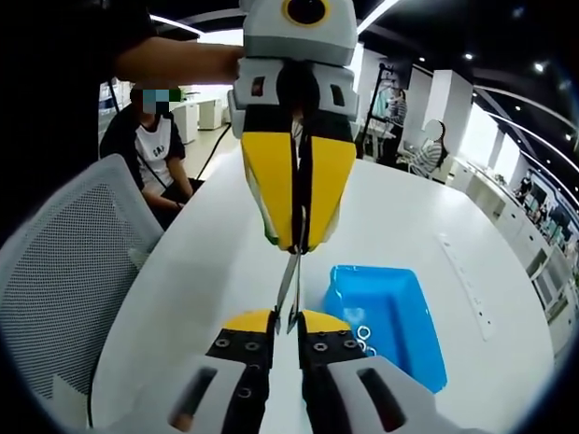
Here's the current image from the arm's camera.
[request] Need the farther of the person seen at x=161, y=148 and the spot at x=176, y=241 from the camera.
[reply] person seen at x=161, y=148
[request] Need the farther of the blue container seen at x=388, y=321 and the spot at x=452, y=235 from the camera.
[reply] spot at x=452, y=235
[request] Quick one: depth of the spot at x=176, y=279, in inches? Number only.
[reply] 8.8
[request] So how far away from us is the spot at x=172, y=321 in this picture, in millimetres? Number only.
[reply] 176
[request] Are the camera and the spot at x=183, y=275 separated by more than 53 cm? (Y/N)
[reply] N
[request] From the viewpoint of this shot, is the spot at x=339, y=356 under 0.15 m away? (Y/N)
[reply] Y
